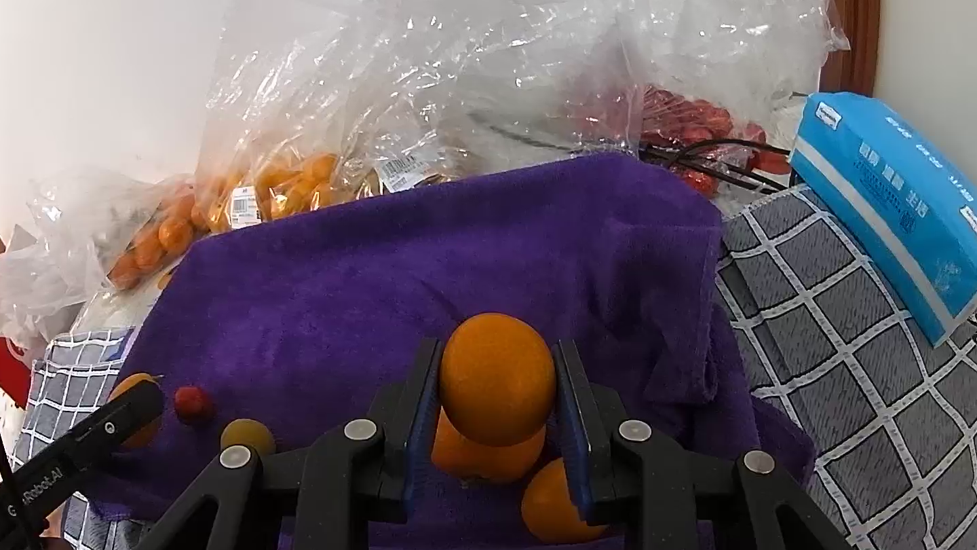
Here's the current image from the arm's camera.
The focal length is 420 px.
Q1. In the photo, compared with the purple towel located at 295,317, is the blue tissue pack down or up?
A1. up

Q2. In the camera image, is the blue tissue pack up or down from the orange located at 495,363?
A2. up

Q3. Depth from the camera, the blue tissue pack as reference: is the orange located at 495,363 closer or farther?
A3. closer

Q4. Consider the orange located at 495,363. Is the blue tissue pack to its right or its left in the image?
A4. right

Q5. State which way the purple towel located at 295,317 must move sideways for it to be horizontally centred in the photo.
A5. right

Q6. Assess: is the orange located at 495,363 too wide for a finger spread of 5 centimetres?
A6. no

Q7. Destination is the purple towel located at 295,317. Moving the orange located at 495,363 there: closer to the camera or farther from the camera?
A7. farther

